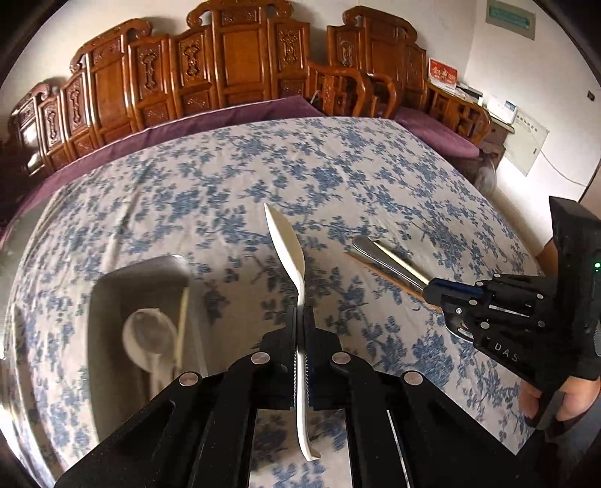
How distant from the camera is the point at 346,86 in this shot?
26.18 inches

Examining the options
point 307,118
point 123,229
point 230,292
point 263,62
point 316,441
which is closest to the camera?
point 316,441

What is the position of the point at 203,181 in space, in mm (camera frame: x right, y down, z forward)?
(-159, -121, 343)

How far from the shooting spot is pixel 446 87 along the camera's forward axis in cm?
103.1

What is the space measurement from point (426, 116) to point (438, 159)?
889 millimetres

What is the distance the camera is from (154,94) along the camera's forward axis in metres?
0.74

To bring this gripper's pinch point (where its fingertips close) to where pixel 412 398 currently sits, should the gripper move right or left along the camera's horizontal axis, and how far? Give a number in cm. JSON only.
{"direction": "right", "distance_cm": 3.3}

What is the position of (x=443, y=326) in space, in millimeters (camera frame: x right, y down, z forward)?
(159, 79, 213)

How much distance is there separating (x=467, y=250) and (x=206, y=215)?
383 mm

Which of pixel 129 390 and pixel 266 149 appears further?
pixel 266 149

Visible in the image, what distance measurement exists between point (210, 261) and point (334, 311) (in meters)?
0.15

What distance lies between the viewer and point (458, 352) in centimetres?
19.4

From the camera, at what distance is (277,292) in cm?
23.3

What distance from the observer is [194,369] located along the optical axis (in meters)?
0.18

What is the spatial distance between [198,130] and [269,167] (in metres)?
0.60

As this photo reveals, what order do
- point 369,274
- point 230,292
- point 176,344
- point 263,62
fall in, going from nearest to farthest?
point 176,344 → point 230,292 → point 369,274 → point 263,62

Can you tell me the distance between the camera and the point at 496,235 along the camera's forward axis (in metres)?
0.31

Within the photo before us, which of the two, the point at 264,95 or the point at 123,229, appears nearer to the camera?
the point at 123,229

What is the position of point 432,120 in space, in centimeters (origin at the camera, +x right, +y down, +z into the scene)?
(74.1, -75.3, 97.1)

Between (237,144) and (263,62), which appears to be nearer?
(237,144)

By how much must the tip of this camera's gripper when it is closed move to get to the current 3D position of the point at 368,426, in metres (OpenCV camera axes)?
(0.017, 0.008, -0.086)

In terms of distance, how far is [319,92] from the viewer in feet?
2.85

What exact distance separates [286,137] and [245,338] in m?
0.41

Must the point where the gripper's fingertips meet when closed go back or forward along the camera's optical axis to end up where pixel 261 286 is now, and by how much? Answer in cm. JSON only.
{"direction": "forward", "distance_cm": 10.7}

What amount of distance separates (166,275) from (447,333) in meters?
0.30

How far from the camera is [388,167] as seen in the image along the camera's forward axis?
1.309 ft

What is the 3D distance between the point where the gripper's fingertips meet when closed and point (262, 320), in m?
0.10
